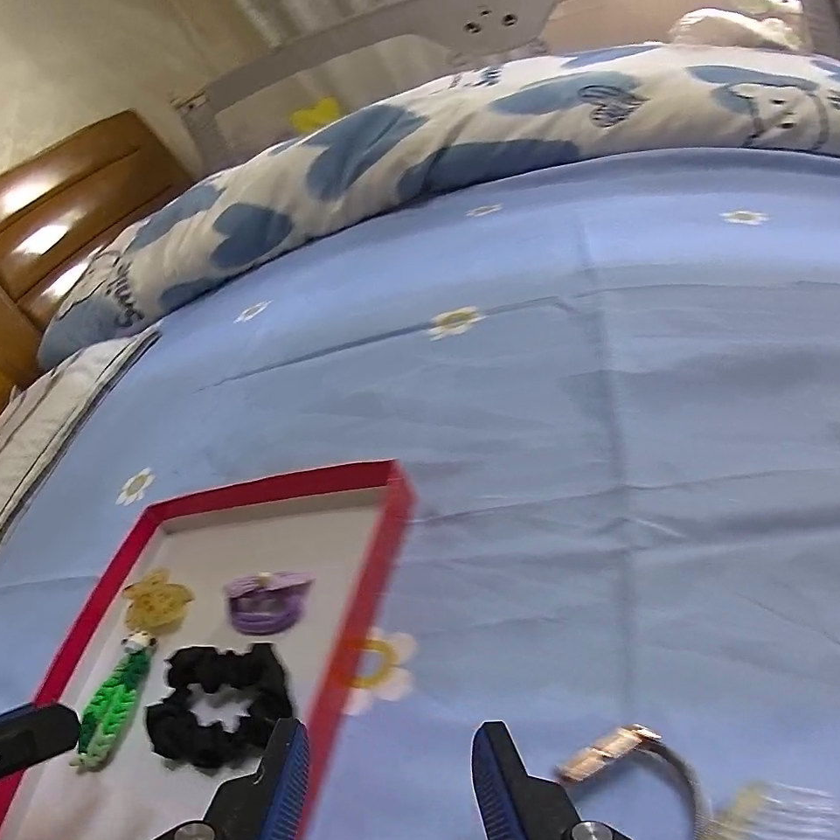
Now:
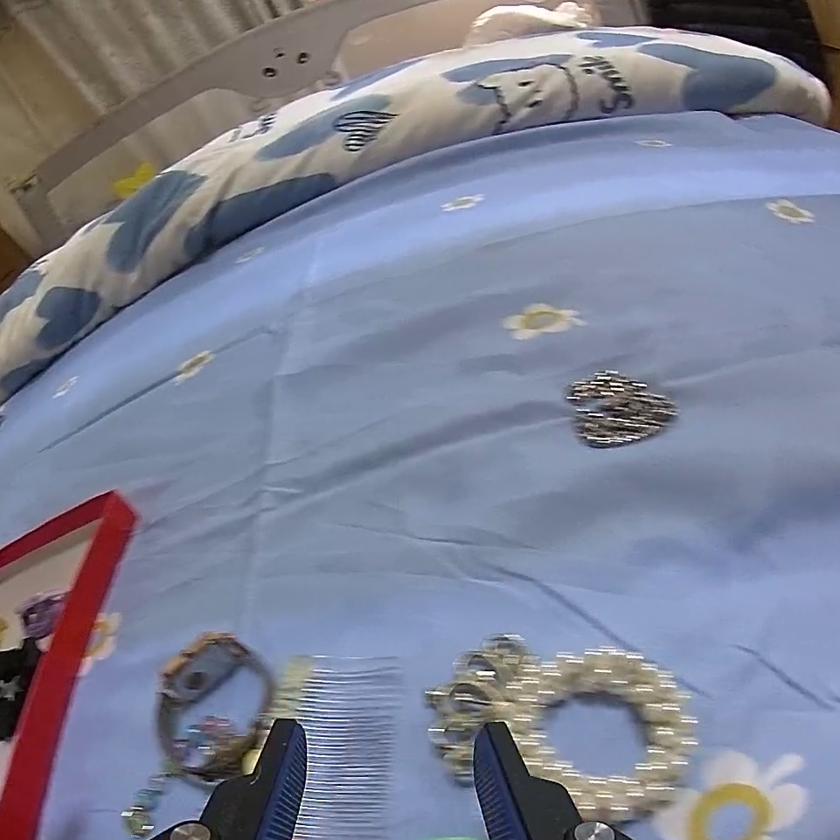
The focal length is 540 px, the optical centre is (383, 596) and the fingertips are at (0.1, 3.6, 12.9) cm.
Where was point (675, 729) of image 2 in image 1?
out of view
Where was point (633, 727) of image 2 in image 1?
out of view
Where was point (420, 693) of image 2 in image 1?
out of view
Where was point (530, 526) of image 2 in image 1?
out of view
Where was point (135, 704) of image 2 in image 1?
[450, 779]
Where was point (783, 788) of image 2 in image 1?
out of view
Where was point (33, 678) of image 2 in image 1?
[295, 712]
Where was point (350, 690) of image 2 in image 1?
[796, 826]
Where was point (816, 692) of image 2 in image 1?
out of view
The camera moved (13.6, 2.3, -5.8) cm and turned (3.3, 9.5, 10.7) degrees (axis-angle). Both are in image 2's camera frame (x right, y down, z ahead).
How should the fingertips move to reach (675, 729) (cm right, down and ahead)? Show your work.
Match in image 1: out of view, so can't triangulate
Depth ≈ 13.8 cm
Right of the camera ≈ 8.5 cm
Down from the camera ≈ 3.9 cm
Offset = (right, down, depth) - fingertips = (8.5, 3.9, 13.8) - (0.1, 3.6, 12.9) = (8.4, 0.3, 0.9) cm
If I closed now, would that point be between the fingertips? no
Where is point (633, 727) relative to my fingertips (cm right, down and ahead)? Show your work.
Match in image 1: out of view, so can't triangulate
Depth ≈ 15.2 cm
Right of the camera ≈ 7.8 cm
Down from the camera ≈ 4.1 cm
Offset = (right, down, depth) - fingertips = (7.8, 4.1, 15.2) - (0.1, 3.6, 12.9) = (7.7, 0.5, 2.3) cm
If I closed now, would that point be between the fingertips? no
